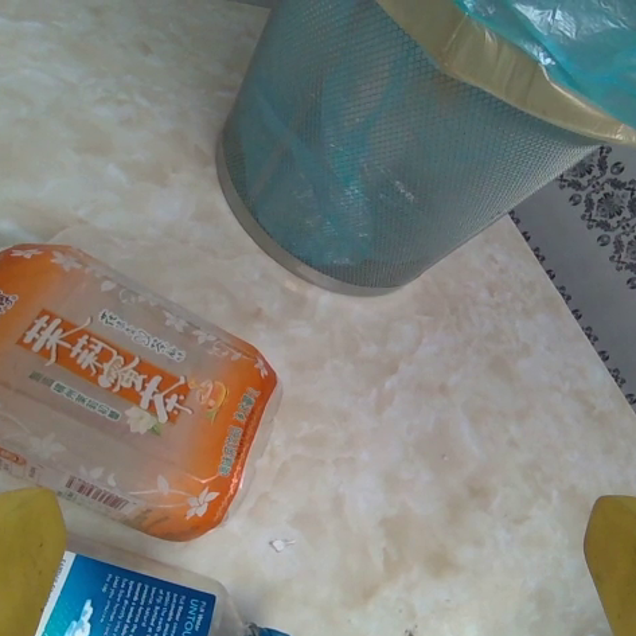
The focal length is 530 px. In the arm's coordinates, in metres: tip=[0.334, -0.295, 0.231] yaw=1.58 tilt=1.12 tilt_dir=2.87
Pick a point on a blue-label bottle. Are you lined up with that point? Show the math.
Blue-label bottle: pixel (135, 605)
Spot straight below the gripper: (120, 604)
Gap right in the picture: about 0.006 m
Gap up in the picture: about 0.000 m
Picture right, in the arm's axes = (cos(yaw), sin(yaw)) = (cos(1.58), sin(1.58)) = (-0.009, 1.000)
Picture up, in the arm's axes = (-sin(yaw), cos(yaw)) = (-1.000, -0.009)
Move = gap right * picture right + gap up * picture up = 0.006 * (-0.009, 1.000) + 0.000 * (-1.000, -0.009) = (0.000, 0.006) m
Goal = tip + move = (0.334, -0.295) + (0.000, 0.006) = (0.334, -0.289) m
Distance to move = sqrt(0.000^2 + 0.006^2) = 0.006 m
Lined up (within 0.02 m)? 0.006 < 0.02, so yes
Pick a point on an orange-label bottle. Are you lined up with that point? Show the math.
Orange-label bottle: pixel (101, 390)
Spot straight below the gripper: (120, 604)
Gap right in the picture: about -0.028 m
Gap up in the picture: about 0.076 m
Picture right, in the arm's axes = (cos(yaw), sin(yaw)) = (cos(1.58), sin(1.58)) = (-0.009, 1.000)
Picture up, in the arm's axes = (-sin(yaw), cos(yaw)) = (-1.000, -0.009)
Move = gap right * picture right + gap up * picture up = -0.028 * (-0.009, 1.000) + 0.076 * (-1.000, -0.009) = (-0.076, -0.029) m
Goal = tip + move = (0.334, -0.295) + (-0.076, -0.029) = (0.258, -0.324) m
Distance to move = sqrt((-0.076)^2 + (-0.029)^2) = 0.081 m
Lined up (within 0.02 m)? 0.081 >= 0.02, so no
